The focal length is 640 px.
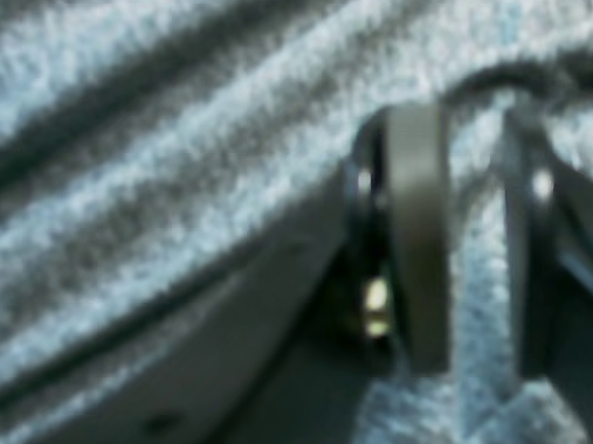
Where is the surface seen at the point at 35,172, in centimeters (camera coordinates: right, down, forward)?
(-6.2, -1.3, 18.4)

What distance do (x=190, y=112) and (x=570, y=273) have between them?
0.12m

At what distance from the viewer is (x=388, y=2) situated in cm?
16.2

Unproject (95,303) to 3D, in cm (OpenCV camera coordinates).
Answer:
(-4.4, 1.9, 16.8)

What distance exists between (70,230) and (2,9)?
6.7 cm

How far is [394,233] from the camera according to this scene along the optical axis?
9.1 centimetres

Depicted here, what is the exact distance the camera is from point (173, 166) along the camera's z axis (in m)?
0.17

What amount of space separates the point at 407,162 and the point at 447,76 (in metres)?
0.07

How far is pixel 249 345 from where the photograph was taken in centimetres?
7.1

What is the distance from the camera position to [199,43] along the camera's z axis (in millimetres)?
175

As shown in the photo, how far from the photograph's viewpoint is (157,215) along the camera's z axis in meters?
0.17

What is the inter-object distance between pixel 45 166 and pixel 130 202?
0.093ft

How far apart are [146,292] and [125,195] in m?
0.03

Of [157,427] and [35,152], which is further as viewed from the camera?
[35,152]

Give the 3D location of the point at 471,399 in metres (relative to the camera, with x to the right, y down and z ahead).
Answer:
(0.035, 0.036, 0.125)

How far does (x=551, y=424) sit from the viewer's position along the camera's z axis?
0.12m

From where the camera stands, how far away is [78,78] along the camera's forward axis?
17.8 centimetres

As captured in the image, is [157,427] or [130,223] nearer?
[157,427]

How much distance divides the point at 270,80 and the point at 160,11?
0.03 m

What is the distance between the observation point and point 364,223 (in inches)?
3.57
